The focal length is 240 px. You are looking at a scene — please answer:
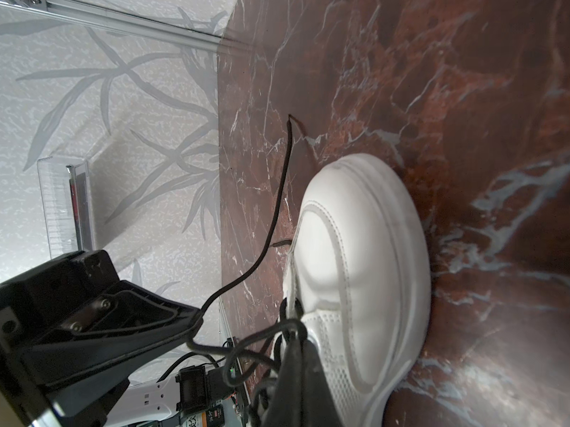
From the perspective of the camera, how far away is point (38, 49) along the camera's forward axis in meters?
0.579

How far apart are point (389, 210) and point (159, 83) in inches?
30.07

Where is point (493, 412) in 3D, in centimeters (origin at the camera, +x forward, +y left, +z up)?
(9.0, -8.2, -7.3)

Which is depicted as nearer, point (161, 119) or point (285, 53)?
point (285, 53)

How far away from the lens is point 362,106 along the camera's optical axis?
0.150m

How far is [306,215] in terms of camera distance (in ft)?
0.415

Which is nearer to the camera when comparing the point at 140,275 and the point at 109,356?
the point at 109,356

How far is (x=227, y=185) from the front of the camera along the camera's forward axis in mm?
617

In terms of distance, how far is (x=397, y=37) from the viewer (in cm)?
12.3

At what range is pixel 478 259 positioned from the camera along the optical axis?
92mm

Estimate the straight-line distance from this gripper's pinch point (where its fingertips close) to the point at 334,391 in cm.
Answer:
3.0

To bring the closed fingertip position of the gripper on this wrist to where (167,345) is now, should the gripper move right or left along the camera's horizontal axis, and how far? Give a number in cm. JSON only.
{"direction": "left", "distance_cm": 7.3}

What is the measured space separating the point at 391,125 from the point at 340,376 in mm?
120

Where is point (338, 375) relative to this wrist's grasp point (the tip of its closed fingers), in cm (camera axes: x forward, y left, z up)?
(0.9, -1.9, -1.5)

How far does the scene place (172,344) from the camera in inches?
5.77

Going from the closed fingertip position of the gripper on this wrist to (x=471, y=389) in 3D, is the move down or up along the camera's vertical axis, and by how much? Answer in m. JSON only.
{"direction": "down", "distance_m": 0.019}

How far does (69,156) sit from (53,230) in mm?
187

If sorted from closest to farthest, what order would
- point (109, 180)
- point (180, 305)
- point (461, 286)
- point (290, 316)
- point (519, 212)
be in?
point (519, 212)
point (461, 286)
point (290, 316)
point (180, 305)
point (109, 180)

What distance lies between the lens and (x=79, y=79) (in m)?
0.616

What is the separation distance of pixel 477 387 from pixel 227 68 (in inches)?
23.93

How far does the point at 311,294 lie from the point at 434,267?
6.0cm

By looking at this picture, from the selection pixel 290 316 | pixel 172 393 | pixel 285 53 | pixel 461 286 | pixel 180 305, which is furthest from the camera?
pixel 172 393

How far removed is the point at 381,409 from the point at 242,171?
15.38 inches

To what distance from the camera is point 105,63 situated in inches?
24.61

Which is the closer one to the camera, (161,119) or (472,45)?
(472,45)

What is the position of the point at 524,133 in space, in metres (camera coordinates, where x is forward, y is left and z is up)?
(0.077, -0.081, 0.026)

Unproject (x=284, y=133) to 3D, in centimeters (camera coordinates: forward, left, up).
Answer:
(26.5, 0.0, 8.2)
